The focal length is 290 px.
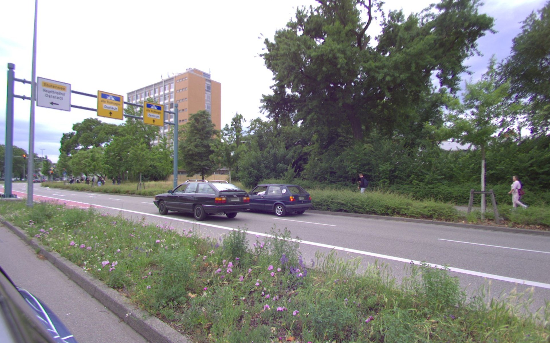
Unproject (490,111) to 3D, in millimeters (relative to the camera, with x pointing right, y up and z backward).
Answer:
(7881, 2077, -10262)

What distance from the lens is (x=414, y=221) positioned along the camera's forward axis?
10815 mm

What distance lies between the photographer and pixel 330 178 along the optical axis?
21091 mm

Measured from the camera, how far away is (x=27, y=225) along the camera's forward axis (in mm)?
7963

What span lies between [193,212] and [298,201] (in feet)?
13.3

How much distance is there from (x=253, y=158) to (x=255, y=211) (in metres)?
20.4

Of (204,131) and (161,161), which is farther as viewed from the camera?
(161,161)

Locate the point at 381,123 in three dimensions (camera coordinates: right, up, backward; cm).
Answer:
(921, 383, -2382)

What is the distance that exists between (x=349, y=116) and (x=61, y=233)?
20834mm

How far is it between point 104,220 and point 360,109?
1863 cm

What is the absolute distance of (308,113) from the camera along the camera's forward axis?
71.7ft

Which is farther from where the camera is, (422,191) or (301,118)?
(301,118)

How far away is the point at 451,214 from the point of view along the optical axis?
10.2m

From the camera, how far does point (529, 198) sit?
13.6 meters

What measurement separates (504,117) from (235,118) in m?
37.4

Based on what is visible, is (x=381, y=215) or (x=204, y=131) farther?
(x=204, y=131)

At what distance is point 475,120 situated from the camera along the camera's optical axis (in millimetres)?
10132

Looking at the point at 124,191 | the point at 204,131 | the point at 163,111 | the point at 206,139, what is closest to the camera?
the point at 163,111

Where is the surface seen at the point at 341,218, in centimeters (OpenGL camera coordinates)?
(292, -194, -1188)

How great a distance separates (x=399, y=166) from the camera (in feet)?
60.0

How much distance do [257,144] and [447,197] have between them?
770 inches

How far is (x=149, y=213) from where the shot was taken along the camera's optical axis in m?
12.5

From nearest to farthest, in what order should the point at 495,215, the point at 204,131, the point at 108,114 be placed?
the point at 495,215 → the point at 108,114 → the point at 204,131
